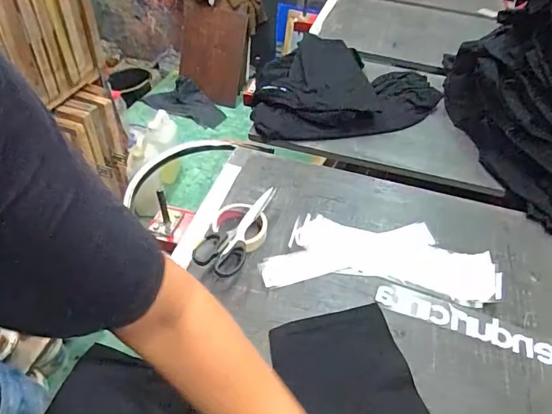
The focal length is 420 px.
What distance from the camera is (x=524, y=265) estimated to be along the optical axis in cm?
70.4

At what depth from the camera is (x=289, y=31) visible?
99.58 inches

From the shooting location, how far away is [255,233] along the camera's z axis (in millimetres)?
710

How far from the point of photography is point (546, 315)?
630 millimetres

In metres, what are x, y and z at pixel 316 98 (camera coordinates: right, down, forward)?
(0.094, -0.249, 0.953)

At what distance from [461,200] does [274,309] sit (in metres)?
0.447

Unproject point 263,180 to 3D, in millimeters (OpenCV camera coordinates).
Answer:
(-23, -52, 817)

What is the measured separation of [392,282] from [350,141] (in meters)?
0.379

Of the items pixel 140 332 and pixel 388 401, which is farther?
pixel 388 401

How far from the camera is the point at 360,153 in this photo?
0.891 meters

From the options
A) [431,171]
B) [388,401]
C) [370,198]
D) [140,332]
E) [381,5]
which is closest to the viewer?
[140,332]

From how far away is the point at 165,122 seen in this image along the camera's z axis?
1.881 meters

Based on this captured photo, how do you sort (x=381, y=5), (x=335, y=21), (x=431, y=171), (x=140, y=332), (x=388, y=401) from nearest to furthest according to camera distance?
(x=140, y=332) < (x=388, y=401) < (x=431, y=171) < (x=335, y=21) < (x=381, y=5)

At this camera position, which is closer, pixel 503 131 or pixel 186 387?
pixel 186 387

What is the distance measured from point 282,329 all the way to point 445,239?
350 millimetres

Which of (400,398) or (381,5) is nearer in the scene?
(400,398)

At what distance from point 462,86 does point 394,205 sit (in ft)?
1.416

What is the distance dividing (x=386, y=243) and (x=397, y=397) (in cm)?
25.6

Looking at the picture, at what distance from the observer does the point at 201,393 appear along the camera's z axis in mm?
366

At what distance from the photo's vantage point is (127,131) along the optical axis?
1.975m

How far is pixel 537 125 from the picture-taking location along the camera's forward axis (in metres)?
0.808

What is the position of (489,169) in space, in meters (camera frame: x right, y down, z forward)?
(0.464, -0.082, 0.883)

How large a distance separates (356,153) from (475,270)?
350mm
